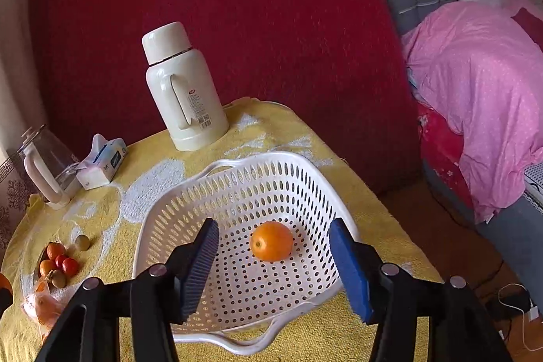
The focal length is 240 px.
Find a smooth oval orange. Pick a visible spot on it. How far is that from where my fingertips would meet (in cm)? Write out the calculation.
Where the fingertips would meet: pixel (273, 229), depth ≈ 12.9 cm
Smooth oval orange: pixel (271, 239), depth ≈ 20.0 cm
Ahead = object depth − fingertip depth = 20.0 − 12.9 = 7.1 cm
Right of the fingertips ≈ -0.2 cm
Down from the fingertips ≈ 2.9 cm
Total distance = √(ahead² + right² + down²) = √(7.1² + (-0.2)² + 2.9²) = 7.7 cm
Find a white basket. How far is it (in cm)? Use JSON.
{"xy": [247, 292], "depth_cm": 19.2}
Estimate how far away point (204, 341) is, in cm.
10.2
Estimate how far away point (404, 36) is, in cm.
106.0
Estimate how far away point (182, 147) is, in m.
0.454
